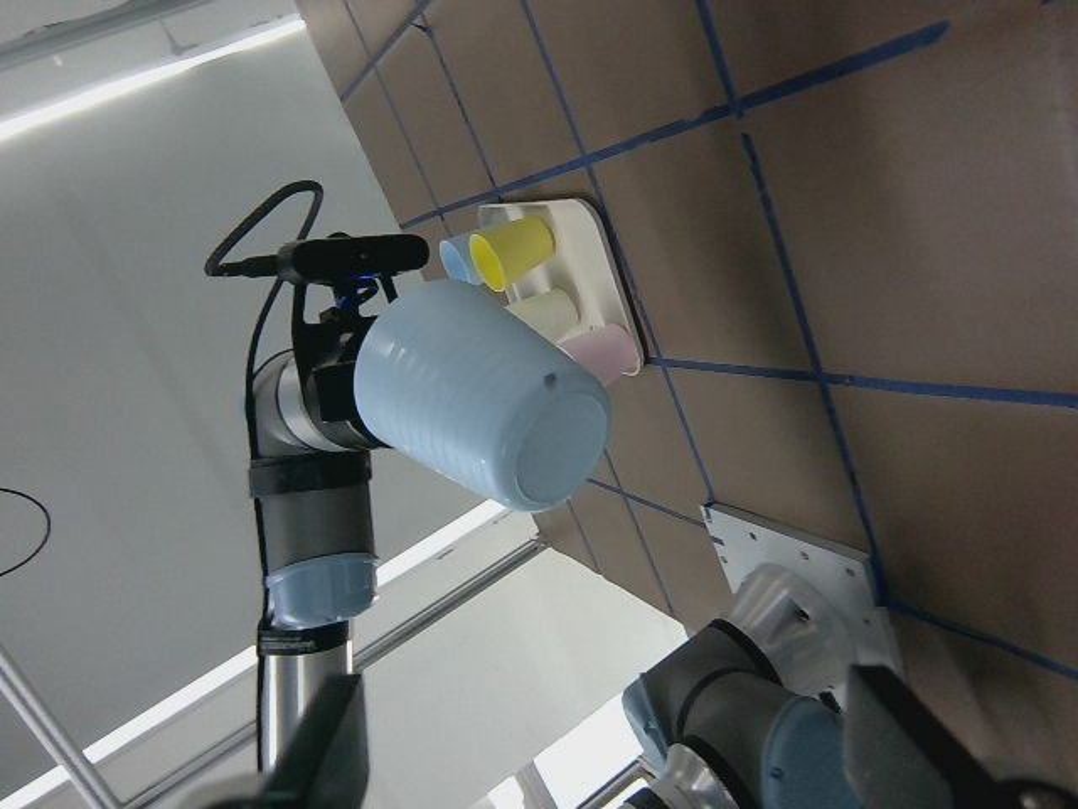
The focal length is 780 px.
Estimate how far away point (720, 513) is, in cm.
93.2
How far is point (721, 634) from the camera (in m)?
0.82
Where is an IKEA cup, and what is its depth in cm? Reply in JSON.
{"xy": [462, 388], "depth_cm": 33.8}
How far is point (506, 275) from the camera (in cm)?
94.9
